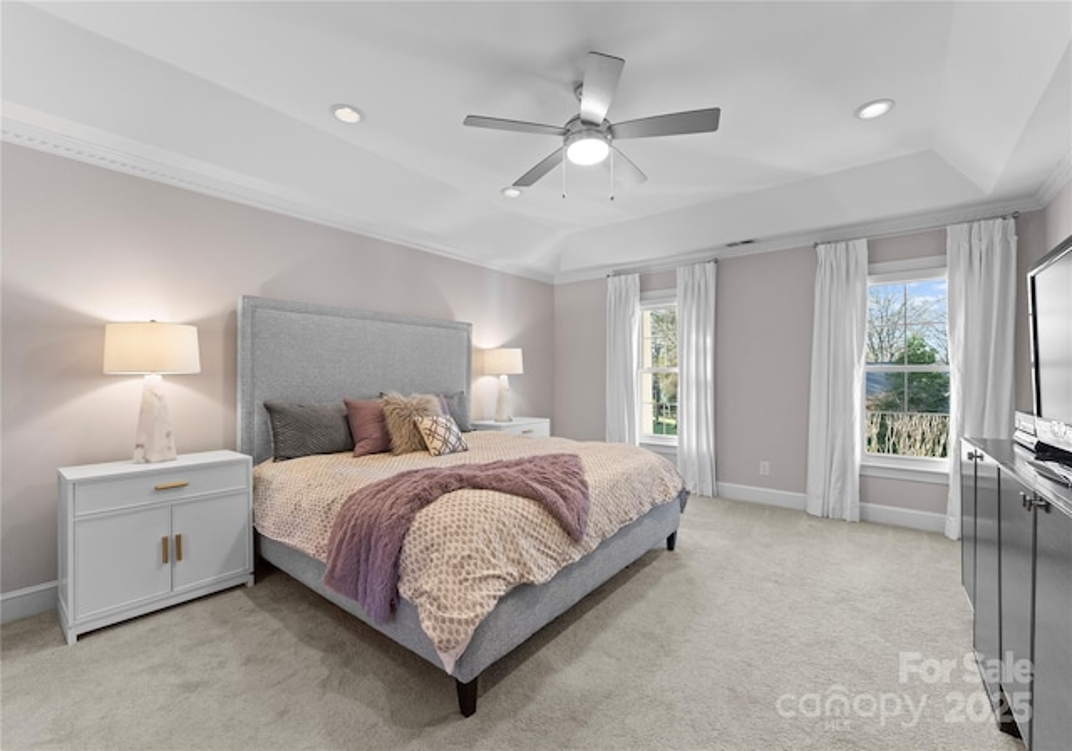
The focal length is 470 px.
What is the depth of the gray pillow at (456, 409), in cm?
427.3
